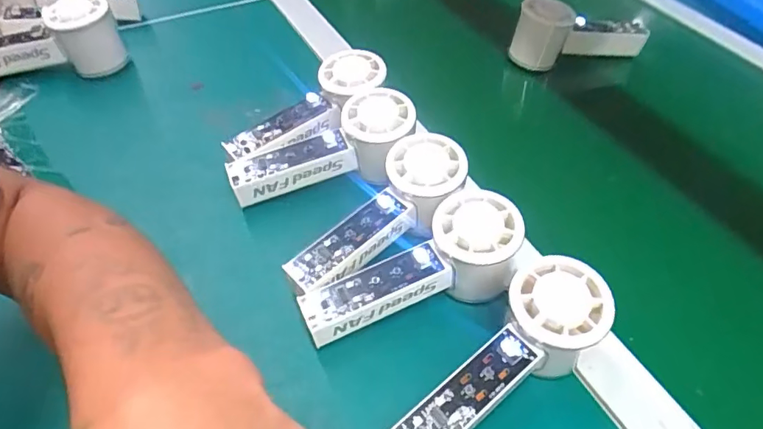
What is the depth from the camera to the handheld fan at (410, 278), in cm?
33.0
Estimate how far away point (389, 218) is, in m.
0.337
